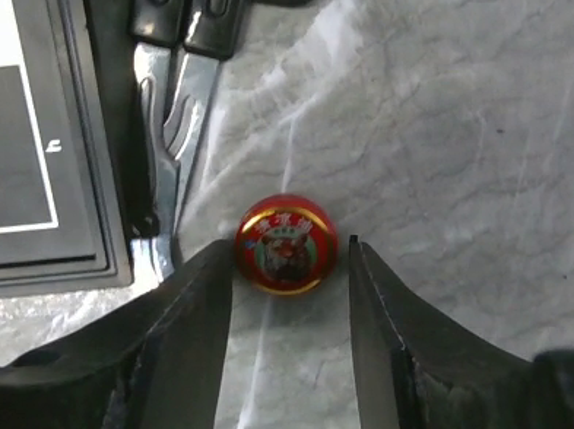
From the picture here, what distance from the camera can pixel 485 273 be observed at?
153mm

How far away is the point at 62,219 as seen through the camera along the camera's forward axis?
129mm

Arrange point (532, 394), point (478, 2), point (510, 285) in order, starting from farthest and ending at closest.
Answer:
point (510, 285)
point (478, 2)
point (532, 394)

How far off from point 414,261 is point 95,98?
89 mm

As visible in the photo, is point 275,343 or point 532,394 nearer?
point 532,394

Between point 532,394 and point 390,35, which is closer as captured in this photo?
point 532,394

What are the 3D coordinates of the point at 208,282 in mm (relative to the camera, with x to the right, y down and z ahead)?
(-16, 14, 118)

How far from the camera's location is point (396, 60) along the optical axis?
0.452 ft

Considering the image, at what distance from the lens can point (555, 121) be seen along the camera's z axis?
14.1 centimetres

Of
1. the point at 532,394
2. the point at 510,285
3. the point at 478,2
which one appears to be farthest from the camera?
the point at 510,285

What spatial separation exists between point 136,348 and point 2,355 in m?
0.103

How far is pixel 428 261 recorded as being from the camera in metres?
0.153

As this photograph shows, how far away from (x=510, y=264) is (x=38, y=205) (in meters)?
0.118

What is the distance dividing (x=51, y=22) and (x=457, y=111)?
0.095 meters

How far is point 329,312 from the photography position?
0.518 feet

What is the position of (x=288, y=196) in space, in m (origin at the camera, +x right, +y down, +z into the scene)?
(0.000, -0.005, 0.146)

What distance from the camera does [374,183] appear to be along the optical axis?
147 mm

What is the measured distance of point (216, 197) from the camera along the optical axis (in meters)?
0.149

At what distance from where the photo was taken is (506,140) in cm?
14.3

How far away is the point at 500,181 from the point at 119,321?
10.1 cm

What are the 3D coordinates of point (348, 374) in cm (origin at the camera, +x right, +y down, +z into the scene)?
(1.7, 4.5, 16.3)

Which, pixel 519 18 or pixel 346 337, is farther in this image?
pixel 346 337

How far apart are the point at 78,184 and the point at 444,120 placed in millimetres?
88
